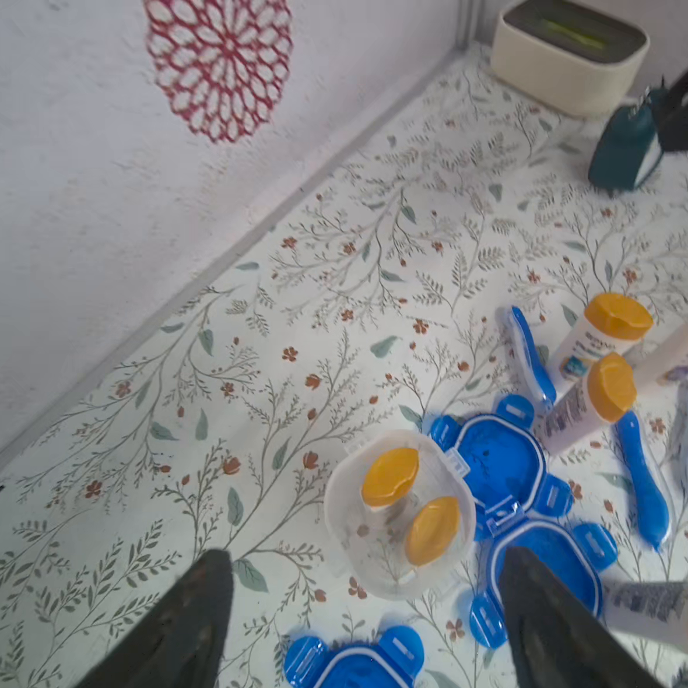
1. What horizontal-and-vertical displacement aligns the gripper with the blue lid at (358, 671)? Answer in a sentence.
Adjust 0.5 inches left and 9.6 inches down.
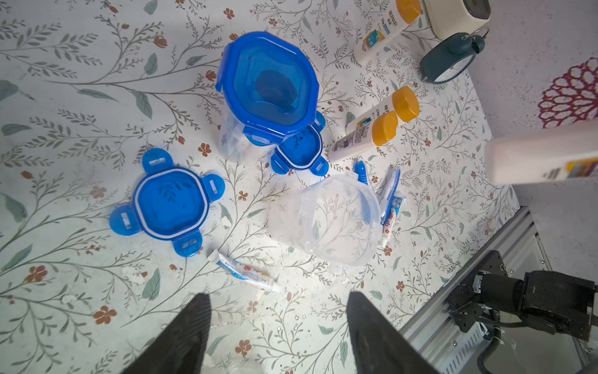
2. What horizontal-and-vertical displacement aligns the gripper with the bottle at (385, 30)? Answer in a sentence.
Adjust 6.7 inches right and 5.8 inches up.
